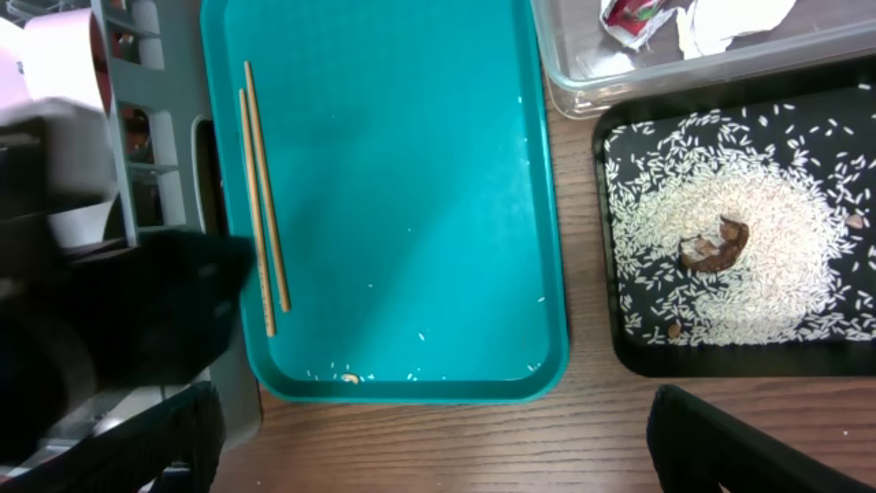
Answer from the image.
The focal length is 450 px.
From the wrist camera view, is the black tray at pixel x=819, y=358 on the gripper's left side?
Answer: No.
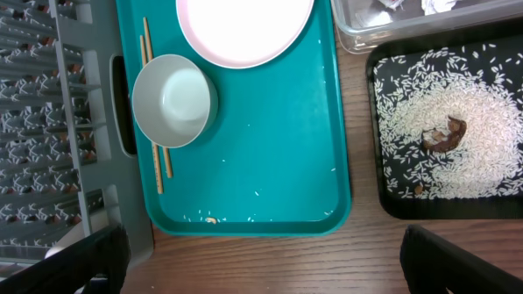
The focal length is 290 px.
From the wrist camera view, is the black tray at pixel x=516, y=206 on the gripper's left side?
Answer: No.
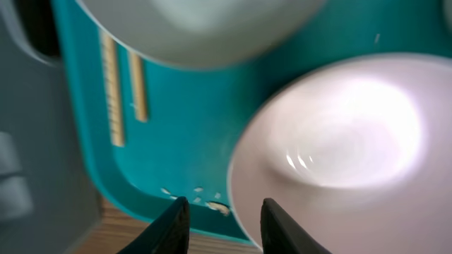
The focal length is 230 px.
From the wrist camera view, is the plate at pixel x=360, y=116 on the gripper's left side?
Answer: No.
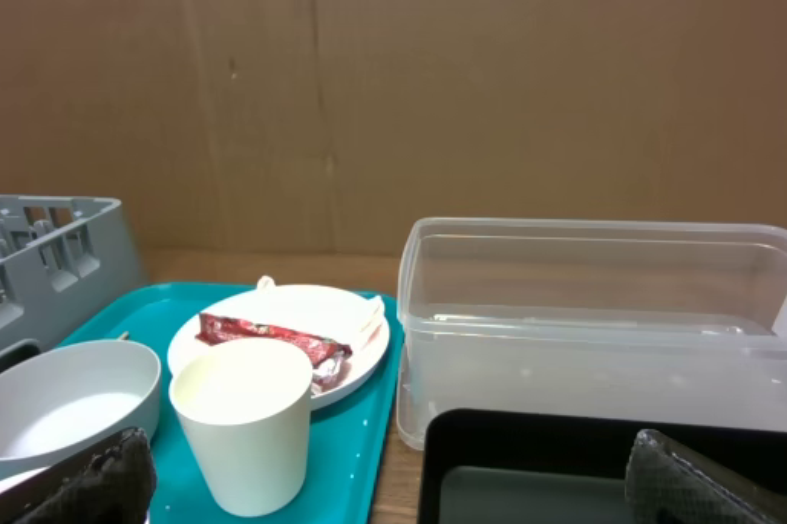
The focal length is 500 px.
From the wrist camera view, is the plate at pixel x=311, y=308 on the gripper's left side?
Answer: Yes.
